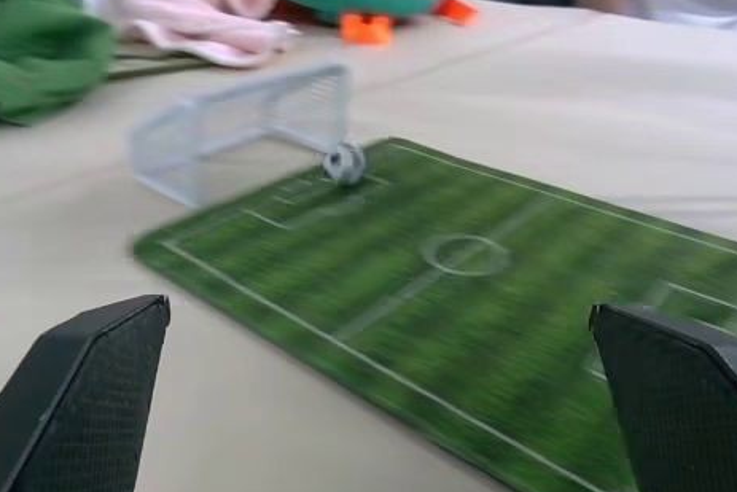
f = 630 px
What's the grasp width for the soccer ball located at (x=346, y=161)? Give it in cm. About 2.4 cm.
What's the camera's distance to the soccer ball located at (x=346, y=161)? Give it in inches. 13.6 in or so.
